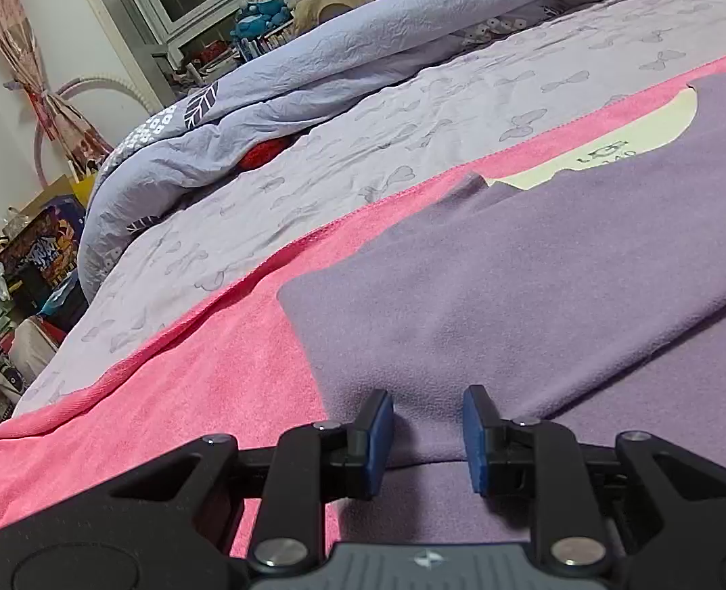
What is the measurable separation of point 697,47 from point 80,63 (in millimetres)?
2432

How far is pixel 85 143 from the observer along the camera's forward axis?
6.603 ft

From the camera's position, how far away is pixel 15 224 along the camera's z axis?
1644 millimetres

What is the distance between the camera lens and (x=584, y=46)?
0.51 m

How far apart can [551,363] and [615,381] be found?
0.071ft

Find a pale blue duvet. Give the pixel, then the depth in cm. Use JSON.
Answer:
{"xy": [430, 14], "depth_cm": 75.1}

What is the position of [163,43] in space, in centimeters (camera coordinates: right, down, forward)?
(-120.6, -143.0, 252.3)

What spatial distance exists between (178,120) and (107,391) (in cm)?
63.7

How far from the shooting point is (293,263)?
348 mm

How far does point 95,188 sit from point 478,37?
0.77 m

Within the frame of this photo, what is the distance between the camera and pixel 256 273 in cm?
35.7

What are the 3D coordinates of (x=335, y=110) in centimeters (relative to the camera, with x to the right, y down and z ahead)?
(-5.0, -30.4, 80.1)

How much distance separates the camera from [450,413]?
15.1 centimetres

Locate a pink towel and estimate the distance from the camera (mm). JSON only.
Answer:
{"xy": [173, 379], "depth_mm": 297}

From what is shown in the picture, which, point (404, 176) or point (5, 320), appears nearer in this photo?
point (404, 176)

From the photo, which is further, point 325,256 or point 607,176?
point 325,256

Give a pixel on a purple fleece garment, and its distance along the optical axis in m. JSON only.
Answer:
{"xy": [666, 250], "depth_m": 0.163}

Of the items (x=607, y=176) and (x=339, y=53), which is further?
(x=339, y=53)

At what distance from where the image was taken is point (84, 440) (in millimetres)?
292

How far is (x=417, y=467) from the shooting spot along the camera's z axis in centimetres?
14.3
